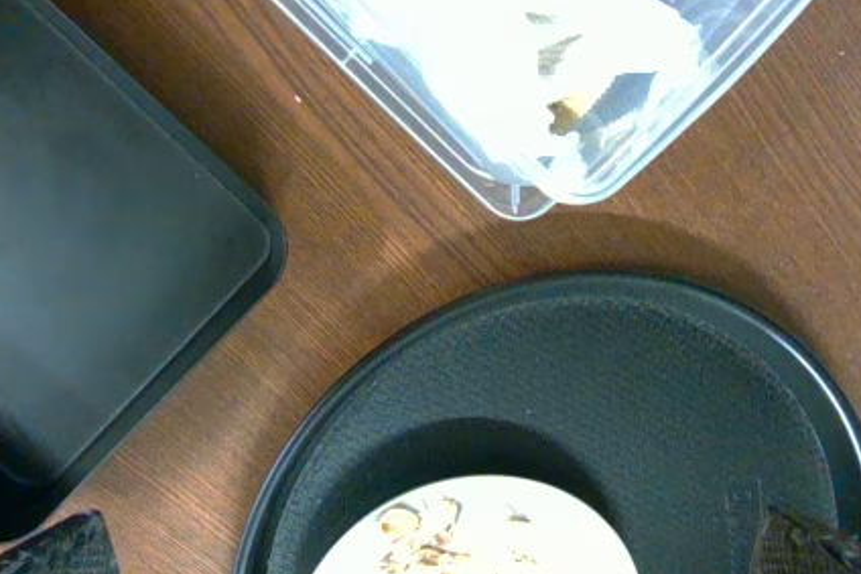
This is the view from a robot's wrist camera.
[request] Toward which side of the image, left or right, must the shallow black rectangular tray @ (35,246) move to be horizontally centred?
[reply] right
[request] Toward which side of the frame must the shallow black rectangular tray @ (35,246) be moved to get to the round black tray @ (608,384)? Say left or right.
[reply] right
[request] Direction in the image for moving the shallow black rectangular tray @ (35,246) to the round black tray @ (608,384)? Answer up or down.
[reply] down
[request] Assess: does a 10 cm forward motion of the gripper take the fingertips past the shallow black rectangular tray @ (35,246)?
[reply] nope
